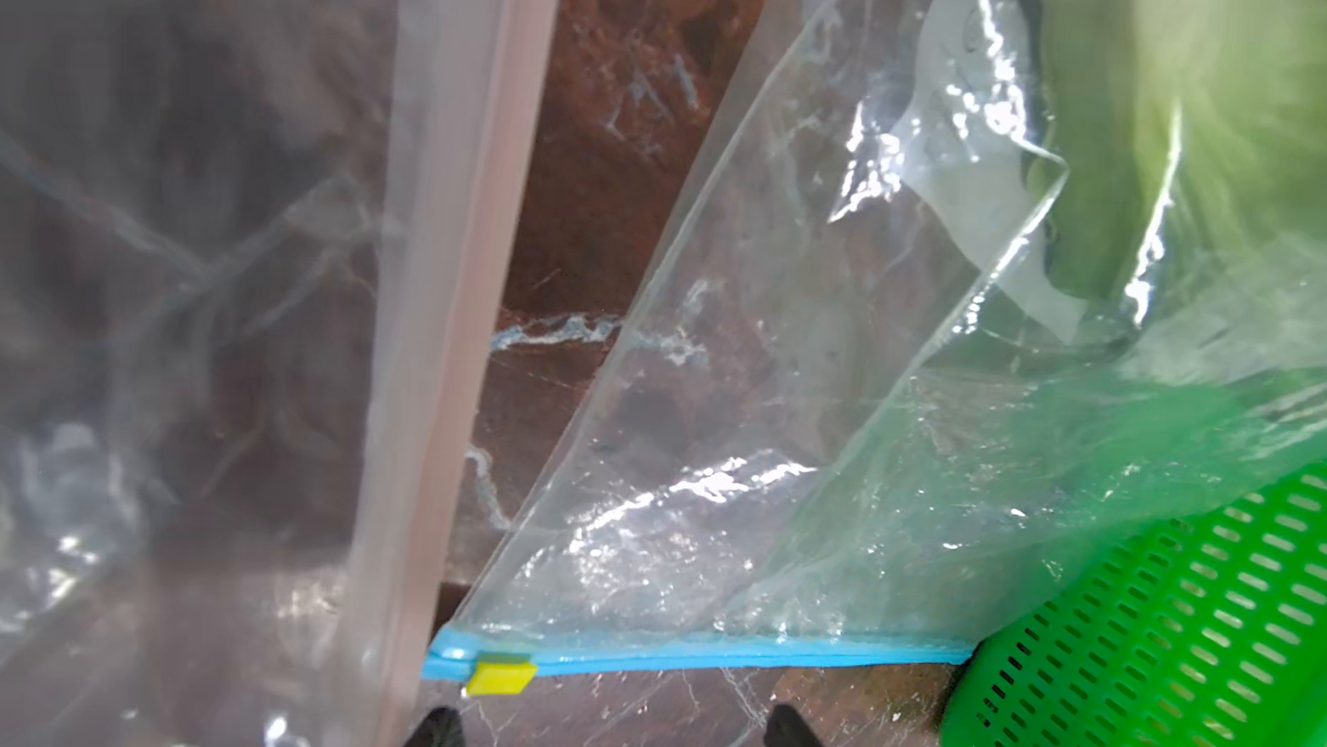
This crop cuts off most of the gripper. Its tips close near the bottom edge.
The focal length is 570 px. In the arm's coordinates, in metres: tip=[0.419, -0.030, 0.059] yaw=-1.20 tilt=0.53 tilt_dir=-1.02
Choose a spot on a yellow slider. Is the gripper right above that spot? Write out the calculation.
Yellow slider: at (499, 677)
Spot straight below the gripper: (527, 589)
Gap right in the picture ~ -0.009 m
Gap up in the picture ~ -0.016 m
Picture right, in the arm's axes = (cos(yaw), sin(yaw)) = (cos(-1.20), sin(-1.20)) = (0.362, -0.932)
Picture up, in the arm's axes = (-sin(yaw), cos(yaw)) = (0.932, 0.362)
Move = gap right * picture right + gap up * picture up = -0.009 * (0.362, -0.932) + (-0.016) * (0.932, 0.362) = (-0.018, 0.003) m
New position = tip + move = (0.419, -0.030) + (-0.018, 0.003) = (0.401, -0.027) m
Distance to move = sqrt((-0.018)**2 + 0.003**2) = 0.018 m
Lined up (within 0.02 m)? 0.018 < 0.02, so yes
